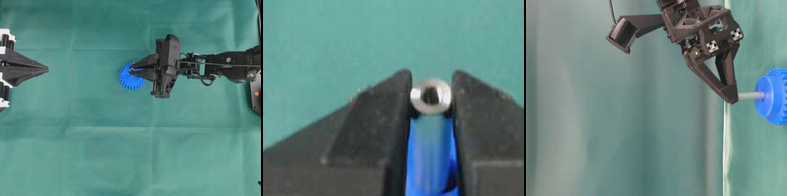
**distance from camera to the shaft near (x=431, y=135), in centimeters?**
Close to 15.0 centimetres.

**Camera-wise, the surface at (x=396, y=41) or the surface at (x=497, y=128), which is closer?**
The nearer one is the surface at (x=497, y=128).

**The surface at (x=360, y=96) vs the surface at (x=337, y=147): is the first one nearer the camera?**
Nope.

**Which sits in front relative to the camera, the surface at (x=512, y=52) or the surface at (x=475, y=157)?**
Looks like the surface at (x=475, y=157).

**Please tell me the depth of the surface at (x=328, y=159) as seen from the camera. I need it in centimeters.**
Roughly 9.7 centimetres from the viewpoint.

**Please give distance of the surface at (x=512, y=52) from the surface at (x=328, y=159). I need it in centimeters.**
roughly 19.3 centimetres

**How long would a straight line from the shaft near (x=431, y=135) to the surface at (x=396, y=41) be, in centimeters?**
Estimated: 13.6 centimetres.

